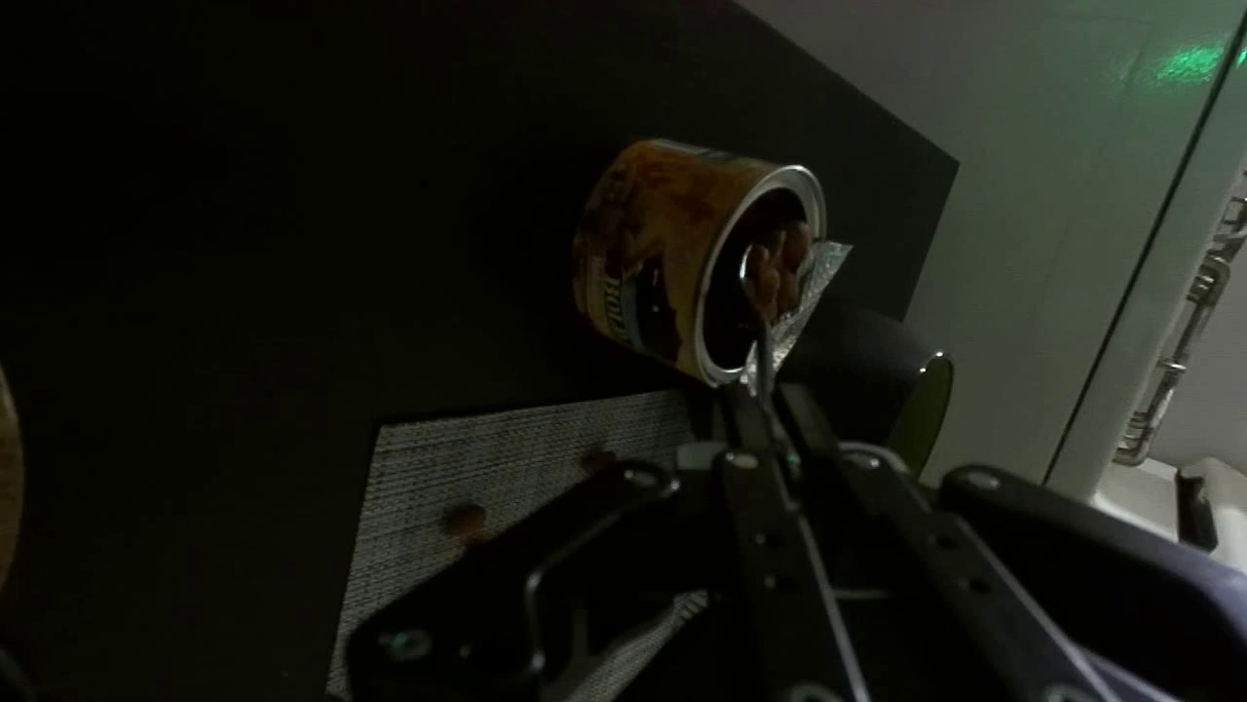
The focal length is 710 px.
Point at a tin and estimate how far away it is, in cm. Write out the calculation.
Position in the image: (648, 253)
Edges: (653, 358), (748, 158)
Size in pixels = √((748 - 653)² + (358 - 158)²) = 221 px
Physical size ≈ 7.3 cm
Depth = focal length · physical size / size in pixels = 710 · 7.3 / 221 = 23.5 cm
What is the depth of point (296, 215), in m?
0.183
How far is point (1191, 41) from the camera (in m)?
0.572
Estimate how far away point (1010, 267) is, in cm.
65.3
